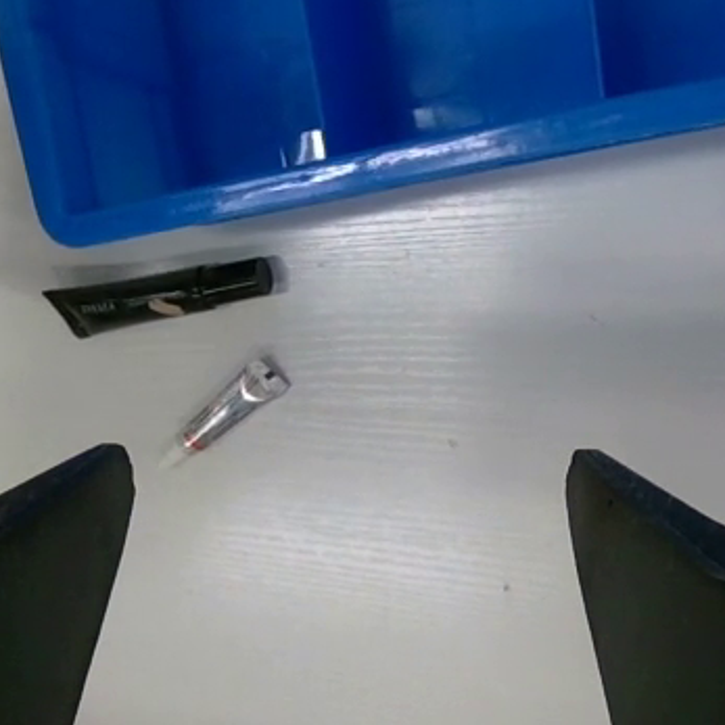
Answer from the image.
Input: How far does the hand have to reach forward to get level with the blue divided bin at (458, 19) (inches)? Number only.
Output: 7.7
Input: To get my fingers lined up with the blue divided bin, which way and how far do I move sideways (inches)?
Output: right by 1.3
